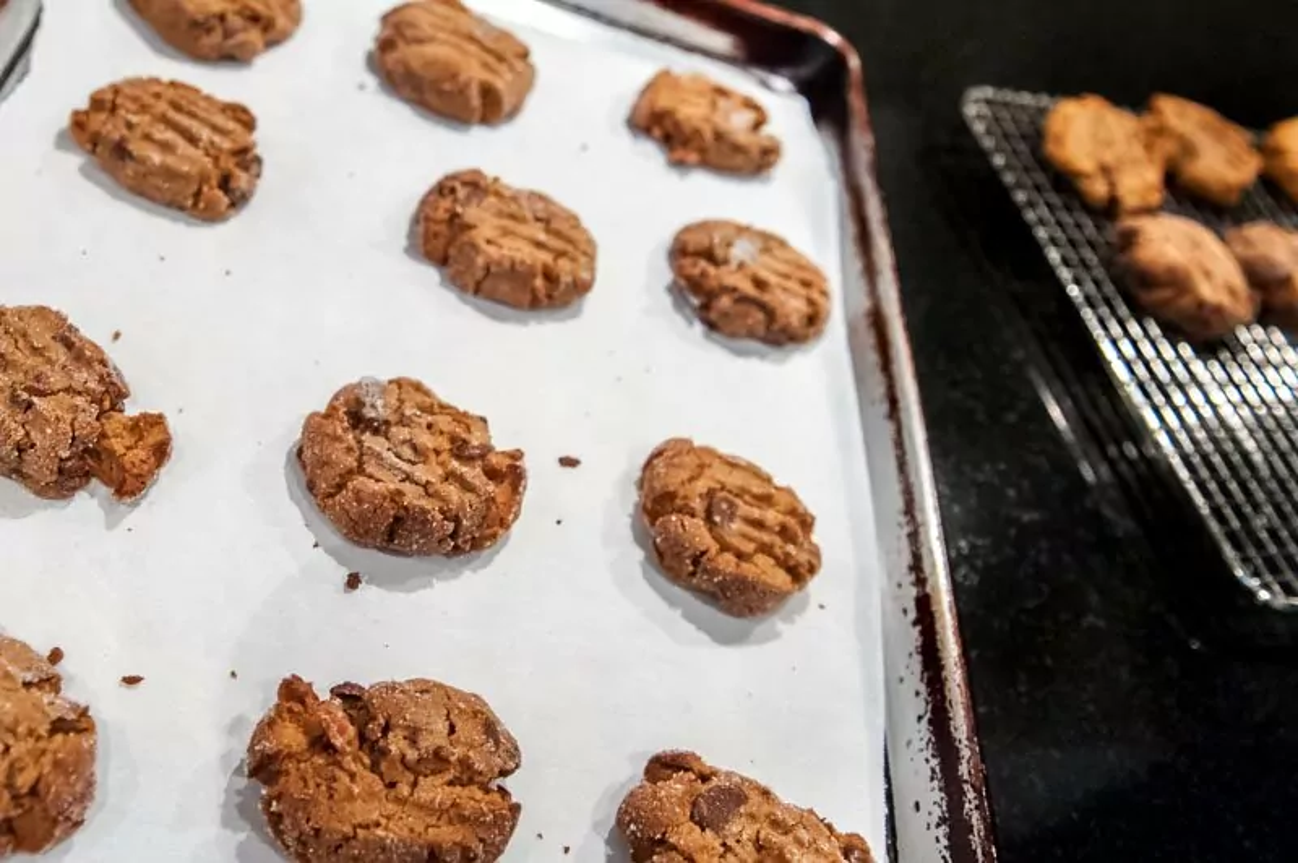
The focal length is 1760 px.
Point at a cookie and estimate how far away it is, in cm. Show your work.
Position in the image: (409, 471)
Edge pixels: (302, 429), (518, 513)
Span in the image = √((518 − 302)² + (513 − 429)²) = 232 px
Physical span ≈ 6.1 cm
Depth = focal length × physical span / span in the image = 1760 × 6.1 / 232 = 46.3 cm
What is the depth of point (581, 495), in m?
0.489
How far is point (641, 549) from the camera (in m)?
0.486
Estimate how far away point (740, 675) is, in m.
0.473
